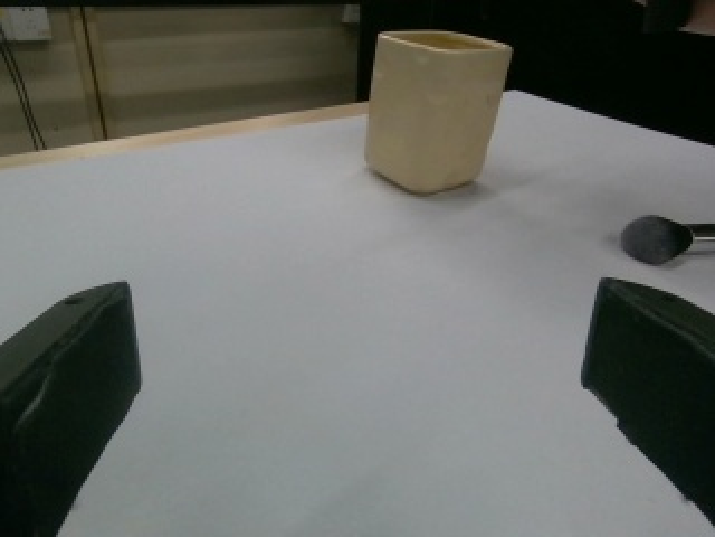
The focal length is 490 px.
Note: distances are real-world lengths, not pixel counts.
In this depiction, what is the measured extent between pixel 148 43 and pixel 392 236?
133.8cm

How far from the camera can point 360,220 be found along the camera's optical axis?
1.145 ft

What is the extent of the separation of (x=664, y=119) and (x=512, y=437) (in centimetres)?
95.7

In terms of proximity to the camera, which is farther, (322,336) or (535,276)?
(535,276)

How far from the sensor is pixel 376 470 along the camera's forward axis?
18.5 cm

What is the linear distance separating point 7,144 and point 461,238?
4.479 feet

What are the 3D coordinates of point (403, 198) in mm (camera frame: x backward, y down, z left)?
(-386, -55, -35)

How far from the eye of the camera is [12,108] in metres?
1.181

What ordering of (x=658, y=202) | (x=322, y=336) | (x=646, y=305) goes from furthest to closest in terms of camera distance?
1. (x=658, y=202)
2. (x=322, y=336)
3. (x=646, y=305)

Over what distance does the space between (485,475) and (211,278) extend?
0.173 m

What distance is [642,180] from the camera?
0.469 metres

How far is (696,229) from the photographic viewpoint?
0.345 meters

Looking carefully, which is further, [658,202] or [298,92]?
[298,92]

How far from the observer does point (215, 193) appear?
0.361 metres

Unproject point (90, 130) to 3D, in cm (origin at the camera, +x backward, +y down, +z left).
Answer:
(-134.8, -40.3, 78.1)

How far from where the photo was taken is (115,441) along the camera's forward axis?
17.9 centimetres

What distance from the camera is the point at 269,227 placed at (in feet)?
1.075
